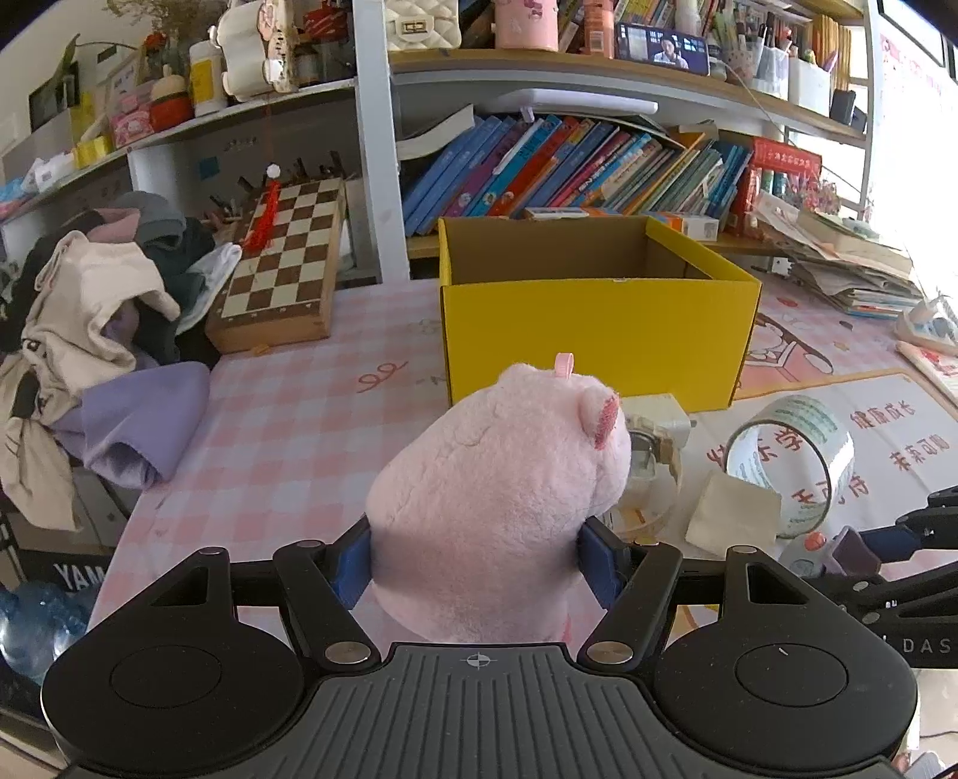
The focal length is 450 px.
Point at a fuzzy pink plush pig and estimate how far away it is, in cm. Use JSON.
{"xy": [477, 515], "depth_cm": 11.6}
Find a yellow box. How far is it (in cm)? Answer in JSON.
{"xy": [650, 312], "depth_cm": 28.3}
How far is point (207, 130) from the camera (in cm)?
62.5
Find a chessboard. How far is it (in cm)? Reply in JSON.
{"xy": [277, 296], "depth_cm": 45.1}
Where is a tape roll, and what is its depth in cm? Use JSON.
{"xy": [803, 414], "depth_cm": 21.1}
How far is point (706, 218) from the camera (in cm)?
65.6
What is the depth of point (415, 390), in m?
0.387
